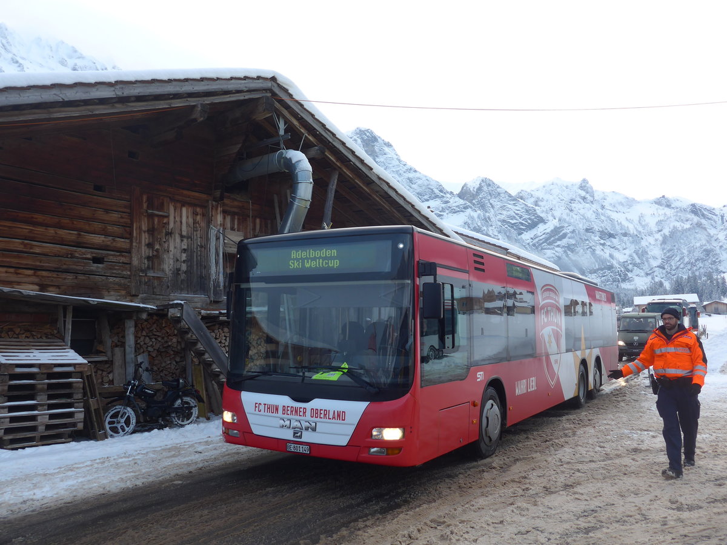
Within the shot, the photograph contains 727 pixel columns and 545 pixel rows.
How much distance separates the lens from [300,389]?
5.79 metres

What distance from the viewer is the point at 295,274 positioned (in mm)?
6215

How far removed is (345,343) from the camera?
5742 mm

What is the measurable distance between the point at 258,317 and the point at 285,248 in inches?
33.1

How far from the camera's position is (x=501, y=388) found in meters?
7.84

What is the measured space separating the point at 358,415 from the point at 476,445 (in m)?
2.37

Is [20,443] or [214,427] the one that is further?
[214,427]

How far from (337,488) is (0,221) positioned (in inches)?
317

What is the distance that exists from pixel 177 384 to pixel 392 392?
617 cm

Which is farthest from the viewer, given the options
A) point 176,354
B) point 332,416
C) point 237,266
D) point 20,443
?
point 176,354

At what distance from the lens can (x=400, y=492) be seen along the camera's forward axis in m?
5.95

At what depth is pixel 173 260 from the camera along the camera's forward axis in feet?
41.6

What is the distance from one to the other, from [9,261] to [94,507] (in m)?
6.50

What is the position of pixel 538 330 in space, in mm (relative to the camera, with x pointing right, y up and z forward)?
(2972, -991, 9469)

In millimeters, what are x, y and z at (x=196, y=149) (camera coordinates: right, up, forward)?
(-3985, 2929, 13344)

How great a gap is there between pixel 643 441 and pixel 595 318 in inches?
226

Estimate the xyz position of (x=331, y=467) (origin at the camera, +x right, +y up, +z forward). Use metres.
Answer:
(-0.40, -2.43, 6.96)

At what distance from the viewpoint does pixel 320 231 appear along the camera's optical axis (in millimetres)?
6191

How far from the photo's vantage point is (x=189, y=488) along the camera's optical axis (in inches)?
235

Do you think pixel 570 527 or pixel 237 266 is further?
pixel 237 266

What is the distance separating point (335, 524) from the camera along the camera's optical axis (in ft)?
16.3

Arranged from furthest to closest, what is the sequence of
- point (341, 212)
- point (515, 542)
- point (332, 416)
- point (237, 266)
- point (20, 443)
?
point (341, 212), point (20, 443), point (237, 266), point (332, 416), point (515, 542)

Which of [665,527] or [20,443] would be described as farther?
[20,443]
